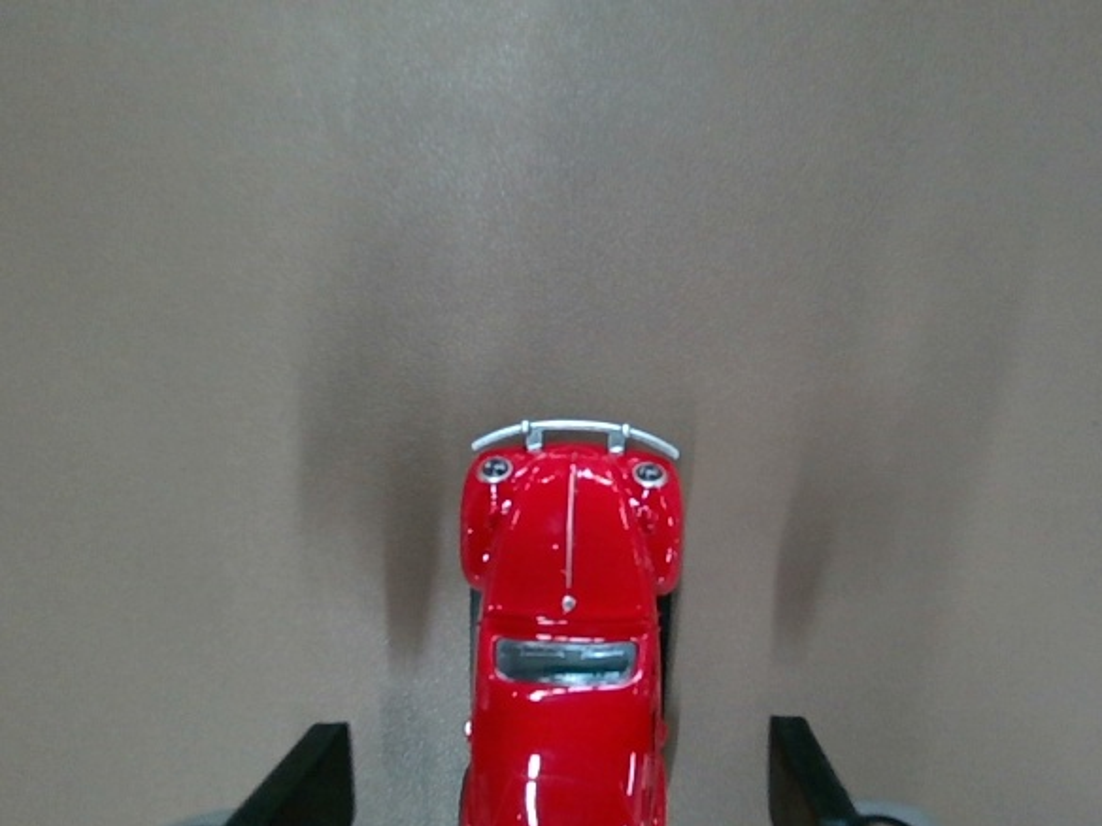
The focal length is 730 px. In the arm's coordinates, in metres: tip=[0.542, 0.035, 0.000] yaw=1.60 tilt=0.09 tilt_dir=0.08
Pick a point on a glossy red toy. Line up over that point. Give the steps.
Glossy red toy: pixel (572, 523)
Going straight down, the gripper lands at: (563, 737)
Gap right in the image: about 0.005 m
Gap up in the image: about 0.055 m
Image right, in the arm's axes = (cos(yaw), sin(yaw)) = (cos(1.60), sin(1.60)) = (-0.029, 1.000)
Image up, in the arm's axes = (-sin(yaw), cos(yaw)) = (-1.000, -0.029)
Move = gap right * image right + gap up * image up = 0.005 * (-0.029, 1.000) + 0.055 * (-1.000, -0.029) = (-0.055, 0.003) m
Target = tip + move = (0.542, 0.035) + (-0.055, 0.003) = (0.487, 0.038) m
Length of the move = sqrt((-0.055)^2 + 0.003^2) = 0.055 m
Already lined up (within 0.02 m)? 0.055 >= 0.02, so no
